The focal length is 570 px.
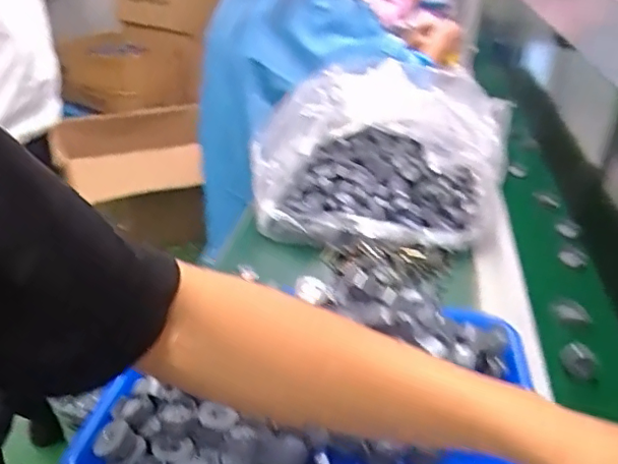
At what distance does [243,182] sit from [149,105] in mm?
1355

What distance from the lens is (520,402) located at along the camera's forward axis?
31.8 cm

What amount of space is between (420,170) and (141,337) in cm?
52.3

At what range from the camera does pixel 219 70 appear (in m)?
1.33

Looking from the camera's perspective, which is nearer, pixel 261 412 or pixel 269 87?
pixel 261 412

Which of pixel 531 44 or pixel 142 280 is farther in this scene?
pixel 531 44

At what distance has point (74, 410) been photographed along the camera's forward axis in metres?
0.94

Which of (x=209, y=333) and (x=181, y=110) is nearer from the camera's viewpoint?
(x=209, y=333)

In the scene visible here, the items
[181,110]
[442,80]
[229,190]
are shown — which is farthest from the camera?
[181,110]

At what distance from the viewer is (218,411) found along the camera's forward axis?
0.42 m

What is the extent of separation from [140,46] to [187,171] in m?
0.75

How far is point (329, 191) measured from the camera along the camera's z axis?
719 mm

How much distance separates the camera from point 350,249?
0.66 m

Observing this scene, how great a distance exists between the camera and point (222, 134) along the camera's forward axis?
4.292ft

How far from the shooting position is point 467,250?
672mm

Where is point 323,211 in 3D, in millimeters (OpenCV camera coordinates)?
(18, -25, 690)

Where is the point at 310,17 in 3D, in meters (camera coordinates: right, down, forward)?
(0.003, -0.402, 1.077)

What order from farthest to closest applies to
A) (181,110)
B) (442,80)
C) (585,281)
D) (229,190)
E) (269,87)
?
(181,110)
(229,190)
(269,87)
(442,80)
(585,281)

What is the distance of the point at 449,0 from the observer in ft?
7.22

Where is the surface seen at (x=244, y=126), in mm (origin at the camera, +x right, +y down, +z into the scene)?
(-134, -218, 1187)

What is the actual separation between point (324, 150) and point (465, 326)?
0.38 m

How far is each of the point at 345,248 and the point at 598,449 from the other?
1.264 ft

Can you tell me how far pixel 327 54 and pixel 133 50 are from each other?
1669 mm
